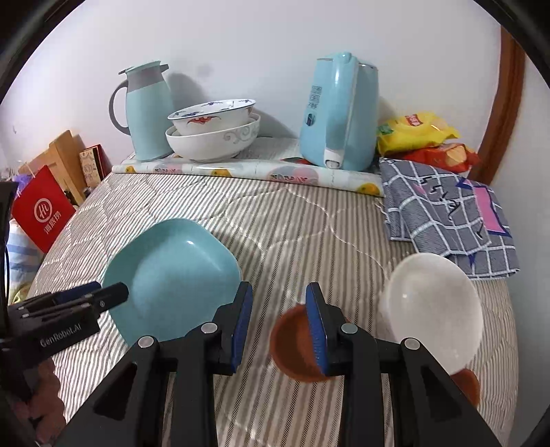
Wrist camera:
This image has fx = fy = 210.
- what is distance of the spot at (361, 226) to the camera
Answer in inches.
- It's roughly 11.0 in from the lens.
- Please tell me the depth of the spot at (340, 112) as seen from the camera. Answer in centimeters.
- Maybe 22.9 cm.
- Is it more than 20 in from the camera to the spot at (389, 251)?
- No.
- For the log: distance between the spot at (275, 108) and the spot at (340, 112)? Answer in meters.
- Around 0.254 m, point to point.
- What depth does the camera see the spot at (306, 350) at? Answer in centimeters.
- Roughly 17.3 cm.
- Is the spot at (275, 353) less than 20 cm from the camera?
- Yes.
